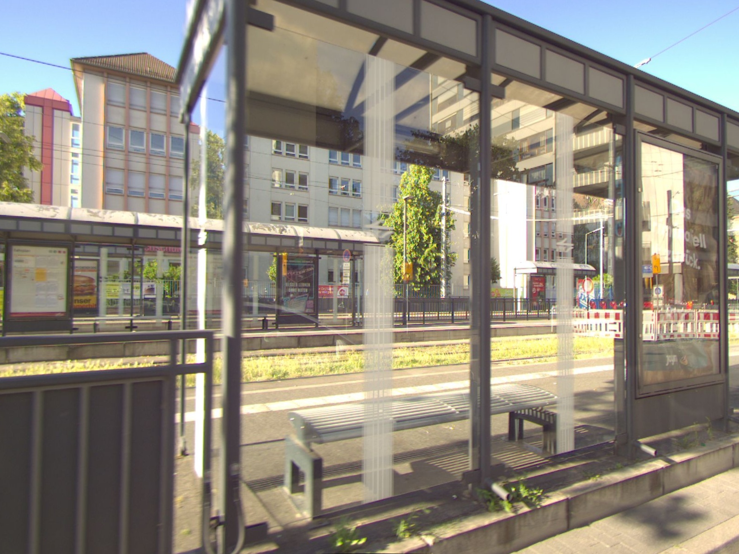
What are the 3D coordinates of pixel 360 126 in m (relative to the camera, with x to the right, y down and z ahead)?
(-0.04, -0.69, 2.16)

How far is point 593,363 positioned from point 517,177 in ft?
10.8

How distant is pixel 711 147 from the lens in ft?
12.9

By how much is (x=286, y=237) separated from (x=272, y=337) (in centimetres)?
295

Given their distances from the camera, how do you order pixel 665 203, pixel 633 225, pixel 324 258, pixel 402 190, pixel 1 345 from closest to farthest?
1. pixel 633 225
2. pixel 665 203
3. pixel 1 345
4. pixel 402 190
5. pixel 324 258

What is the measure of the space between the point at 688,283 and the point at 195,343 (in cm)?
981

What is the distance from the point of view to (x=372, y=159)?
2.21 m

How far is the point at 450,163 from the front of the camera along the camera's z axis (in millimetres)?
4758

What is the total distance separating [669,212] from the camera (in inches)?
138

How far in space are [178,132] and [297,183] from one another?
4623 cm

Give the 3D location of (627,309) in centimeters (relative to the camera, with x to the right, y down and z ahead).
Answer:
(183, 22, 320)

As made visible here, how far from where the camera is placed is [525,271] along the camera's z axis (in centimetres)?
2445

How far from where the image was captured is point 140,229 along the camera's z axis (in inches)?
443

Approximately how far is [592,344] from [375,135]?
1206cm

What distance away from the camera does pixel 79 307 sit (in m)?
17.2

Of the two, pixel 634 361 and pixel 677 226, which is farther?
pixel 677 226

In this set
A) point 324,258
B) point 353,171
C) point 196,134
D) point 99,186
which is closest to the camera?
point 353,171

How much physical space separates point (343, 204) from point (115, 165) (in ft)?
74.3

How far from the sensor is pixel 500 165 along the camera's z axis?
5142mm

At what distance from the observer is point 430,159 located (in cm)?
465

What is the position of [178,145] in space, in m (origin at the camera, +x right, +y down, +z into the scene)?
(-1.30, -0.86, 3.11)

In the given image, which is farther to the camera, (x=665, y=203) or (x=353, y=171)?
(x=665, y=203)

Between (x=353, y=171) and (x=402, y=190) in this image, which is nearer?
(x=353, y=171)
